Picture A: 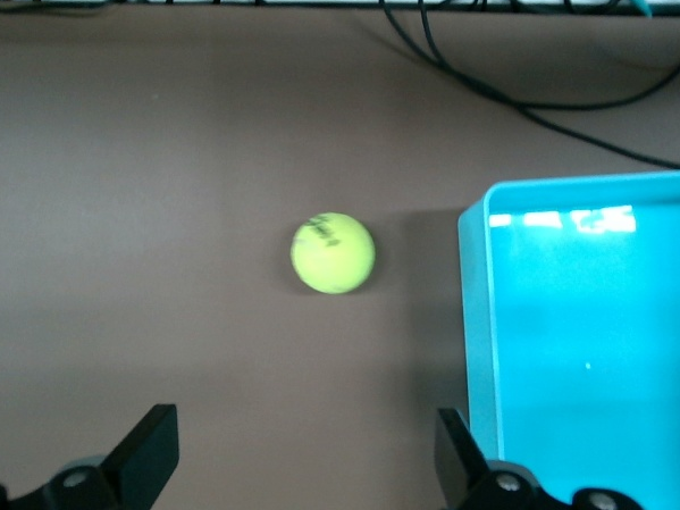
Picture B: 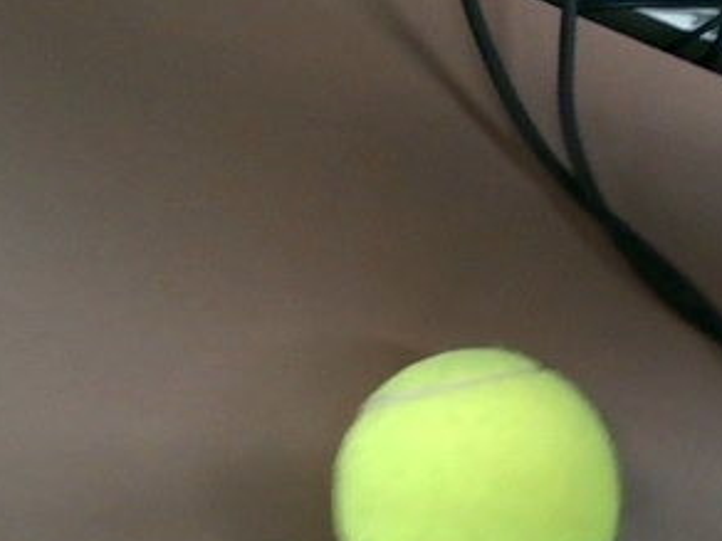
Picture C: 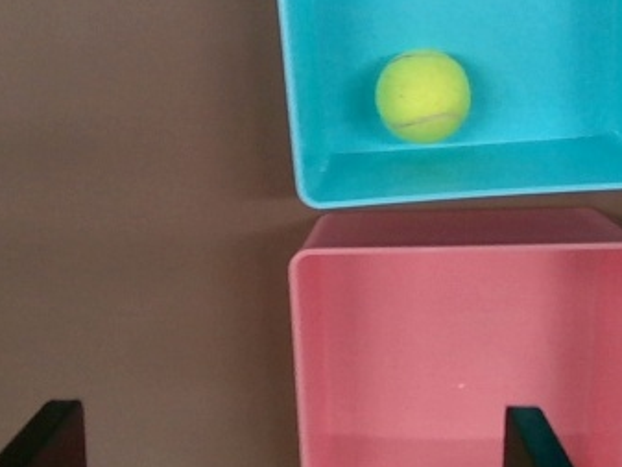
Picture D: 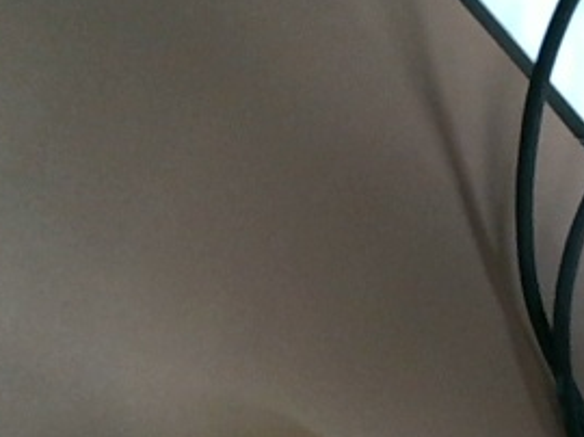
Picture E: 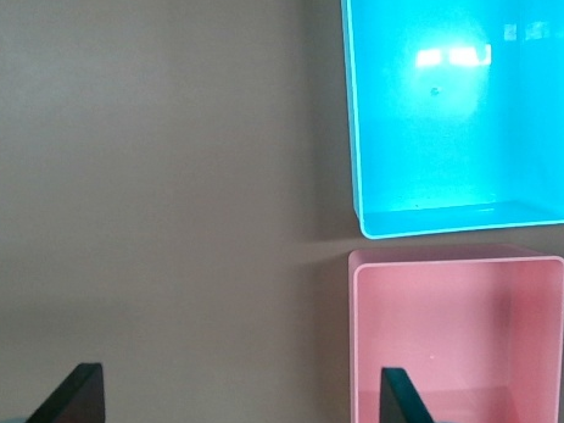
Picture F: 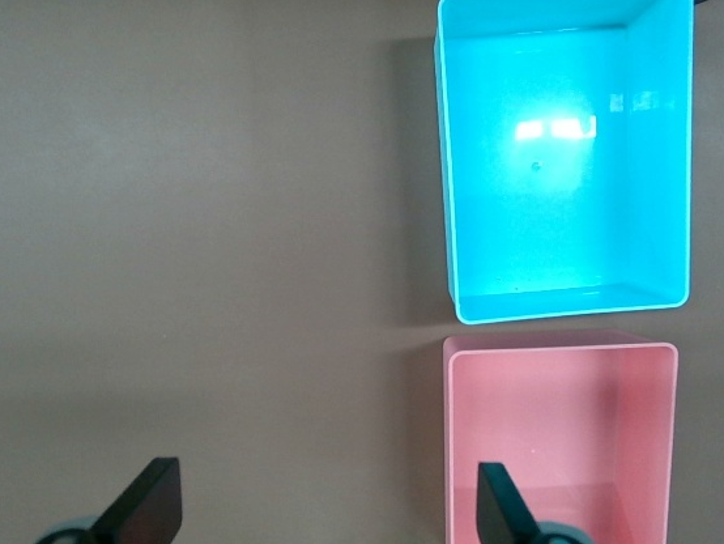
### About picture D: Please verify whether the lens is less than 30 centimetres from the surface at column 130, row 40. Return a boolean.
True

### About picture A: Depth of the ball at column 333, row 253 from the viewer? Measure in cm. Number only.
34.4

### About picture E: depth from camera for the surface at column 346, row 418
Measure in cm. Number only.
66.5

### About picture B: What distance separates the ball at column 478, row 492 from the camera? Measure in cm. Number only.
20.5

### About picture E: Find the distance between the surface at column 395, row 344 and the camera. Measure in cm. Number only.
65.0

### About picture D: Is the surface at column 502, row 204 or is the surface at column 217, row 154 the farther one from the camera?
surface at column 502, row 204

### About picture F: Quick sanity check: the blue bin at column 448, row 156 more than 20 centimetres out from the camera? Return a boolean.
True

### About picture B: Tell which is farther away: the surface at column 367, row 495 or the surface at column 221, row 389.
surface at column 221, row 389

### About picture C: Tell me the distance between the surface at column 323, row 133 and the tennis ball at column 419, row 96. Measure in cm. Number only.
9.0

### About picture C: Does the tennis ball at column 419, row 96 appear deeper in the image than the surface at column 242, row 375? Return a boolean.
False

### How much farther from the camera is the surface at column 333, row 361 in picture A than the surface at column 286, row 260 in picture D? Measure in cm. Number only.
21.1

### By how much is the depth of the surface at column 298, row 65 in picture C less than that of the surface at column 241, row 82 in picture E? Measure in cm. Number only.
13.7

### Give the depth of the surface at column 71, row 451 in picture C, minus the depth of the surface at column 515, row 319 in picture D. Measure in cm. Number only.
-6.2

